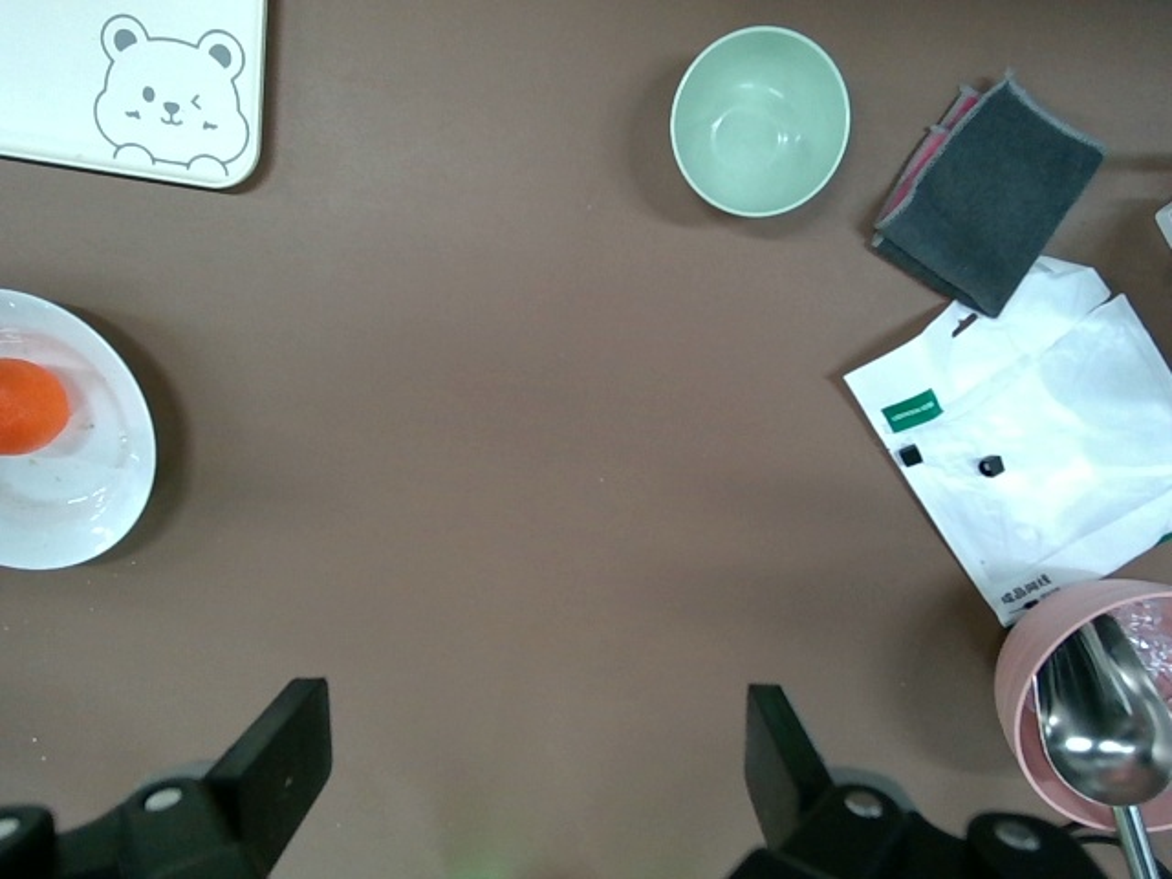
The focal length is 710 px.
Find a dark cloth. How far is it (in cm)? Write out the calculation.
Location: (989, 195)
Opposite edges: (923, 281), (1041, 107)
Apparent size = sqrt((1041 - 923)**2 + (281 - 107)**2) = 210 px
Physical size ~ 14.6 cm
Depth = focal length * physical size / apparent size = 710 * 14.6 / 210 = 49.4 cm
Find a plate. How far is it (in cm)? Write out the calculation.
Location: (65, 456)
Opposite edges: (78, 319), (78, 563)
Apparent size = 563 - 319 = 244 px
Physical size ~ 20.0 cm
Depth = focal length * physical size / apparent size = 710 * 20.0 / 244 = 58.2 cm
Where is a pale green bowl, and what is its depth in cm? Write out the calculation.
Location: (762, 123)
Opposite edges: (671, 121), (850, 121)
Apparent size = 850 - 671 = 179 px
Physical size ~ 12.1 cm
Depth = focal length * physical size / apparent size = 710 * 12.1 / 179 = 48.0 cm
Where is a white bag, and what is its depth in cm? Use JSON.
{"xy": [1024, 449], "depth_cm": 56.9}
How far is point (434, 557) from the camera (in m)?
0.60
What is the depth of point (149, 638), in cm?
62.3
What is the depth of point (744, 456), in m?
0.58
